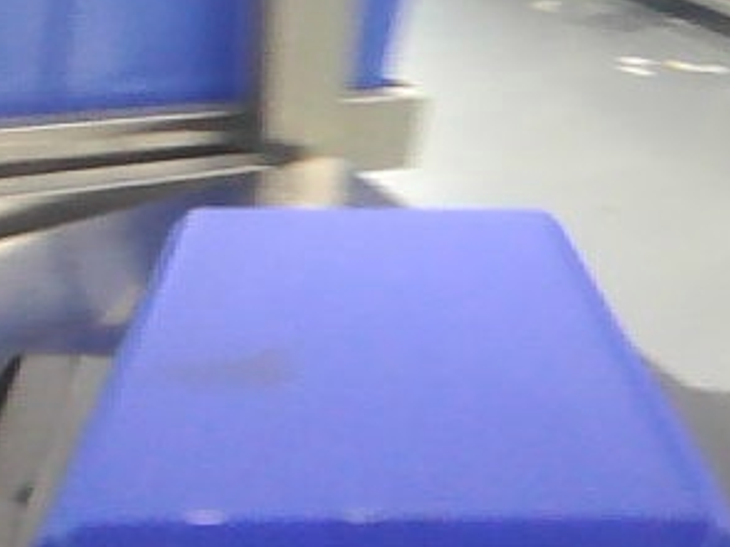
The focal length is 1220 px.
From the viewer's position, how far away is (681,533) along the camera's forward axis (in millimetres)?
73

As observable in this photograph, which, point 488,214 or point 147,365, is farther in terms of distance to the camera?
point 488,214

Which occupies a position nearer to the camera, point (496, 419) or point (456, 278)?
point (496, 419)

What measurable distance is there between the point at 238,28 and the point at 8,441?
820mm

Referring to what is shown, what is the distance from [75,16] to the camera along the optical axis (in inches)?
32.04

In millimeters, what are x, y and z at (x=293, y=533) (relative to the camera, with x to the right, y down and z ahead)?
(-4, 15, 74)

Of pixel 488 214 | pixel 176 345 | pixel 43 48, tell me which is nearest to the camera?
pixel 176 345

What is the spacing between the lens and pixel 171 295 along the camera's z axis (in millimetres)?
107

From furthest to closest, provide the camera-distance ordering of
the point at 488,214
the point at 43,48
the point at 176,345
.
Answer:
the point at 43,48
the point at 488,214
the point at 176,345

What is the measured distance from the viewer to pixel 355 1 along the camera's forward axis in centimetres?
86.8

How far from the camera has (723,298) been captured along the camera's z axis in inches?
89.14

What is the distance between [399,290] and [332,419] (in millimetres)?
24

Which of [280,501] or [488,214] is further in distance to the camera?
[488,214]

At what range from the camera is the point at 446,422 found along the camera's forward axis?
0.09 m

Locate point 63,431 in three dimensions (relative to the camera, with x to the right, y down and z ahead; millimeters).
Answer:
(-26, 13, 105)

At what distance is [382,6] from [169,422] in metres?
0.83

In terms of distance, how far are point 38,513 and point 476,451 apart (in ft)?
0.12

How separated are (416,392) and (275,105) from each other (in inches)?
31.12

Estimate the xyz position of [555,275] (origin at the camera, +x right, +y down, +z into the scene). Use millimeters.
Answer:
(18, 0, 113)

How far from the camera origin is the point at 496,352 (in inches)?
3.87

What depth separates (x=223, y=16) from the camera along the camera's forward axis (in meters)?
0.89

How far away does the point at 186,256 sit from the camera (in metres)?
0.12

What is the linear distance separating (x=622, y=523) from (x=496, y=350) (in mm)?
27
